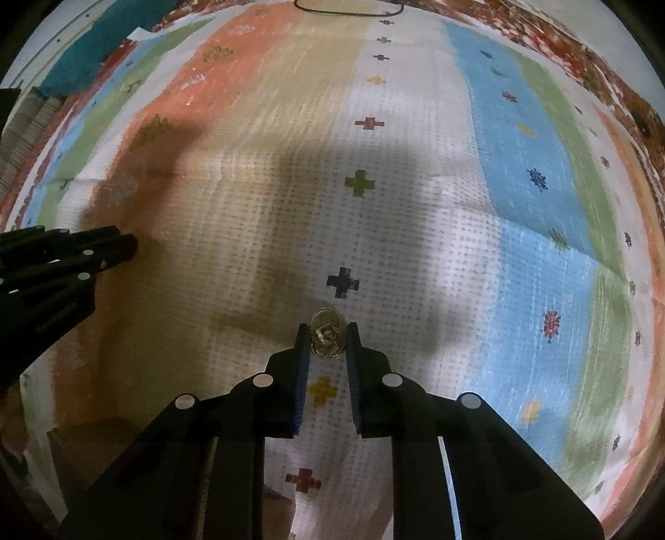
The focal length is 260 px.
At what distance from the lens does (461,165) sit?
144 millimetres

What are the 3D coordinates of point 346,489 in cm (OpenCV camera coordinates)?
(0.8, 11.8, 10.1)

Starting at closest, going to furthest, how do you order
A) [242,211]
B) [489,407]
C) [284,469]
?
[489,407], [284,469], [242,211]

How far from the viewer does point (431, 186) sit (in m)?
0.137

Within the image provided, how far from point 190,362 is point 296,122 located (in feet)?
0.552

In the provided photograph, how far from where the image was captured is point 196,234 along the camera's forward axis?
139 millimetres

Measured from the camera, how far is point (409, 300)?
0.125 metres

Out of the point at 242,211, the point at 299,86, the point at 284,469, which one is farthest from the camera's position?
the point at 299,86

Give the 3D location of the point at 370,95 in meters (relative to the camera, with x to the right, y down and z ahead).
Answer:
(0.030, -0.137, 0.162)

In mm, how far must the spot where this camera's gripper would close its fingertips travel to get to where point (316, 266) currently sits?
40

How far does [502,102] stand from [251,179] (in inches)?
9.63

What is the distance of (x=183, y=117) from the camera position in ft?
0.543

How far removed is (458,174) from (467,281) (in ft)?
0.228

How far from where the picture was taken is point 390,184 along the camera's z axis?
0.453 feet

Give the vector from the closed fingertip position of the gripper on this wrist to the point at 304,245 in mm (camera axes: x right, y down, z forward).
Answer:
(-16, -50, 5)

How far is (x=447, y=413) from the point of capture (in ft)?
0.211

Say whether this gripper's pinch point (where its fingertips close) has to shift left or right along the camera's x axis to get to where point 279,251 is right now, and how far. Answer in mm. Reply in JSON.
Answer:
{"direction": "left", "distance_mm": 29}

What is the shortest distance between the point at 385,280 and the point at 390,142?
91 millimetres

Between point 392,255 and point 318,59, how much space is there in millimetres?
203

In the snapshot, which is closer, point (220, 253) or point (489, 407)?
point (489, 407)

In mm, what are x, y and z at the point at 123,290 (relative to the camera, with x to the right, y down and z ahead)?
(-141, 13, 130)

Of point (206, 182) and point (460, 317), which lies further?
point (206, 182)

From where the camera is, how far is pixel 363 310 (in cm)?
12.5

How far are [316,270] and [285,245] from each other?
0.022m

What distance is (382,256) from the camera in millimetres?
130

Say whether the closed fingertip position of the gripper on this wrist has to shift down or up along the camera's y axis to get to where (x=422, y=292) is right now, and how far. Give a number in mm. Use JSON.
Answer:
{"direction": "up", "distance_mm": 26}
